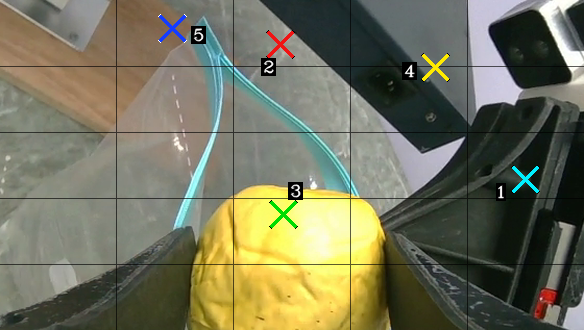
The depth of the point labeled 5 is 0.56 m.
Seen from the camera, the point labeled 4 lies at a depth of 0.27 m.
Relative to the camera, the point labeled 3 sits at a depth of 0.12 m.
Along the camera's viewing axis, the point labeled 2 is 0.76 m out.
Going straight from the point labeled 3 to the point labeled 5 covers 0.49 m.
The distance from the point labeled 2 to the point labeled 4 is 0.52 m.
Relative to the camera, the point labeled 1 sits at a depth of 0.18 m.
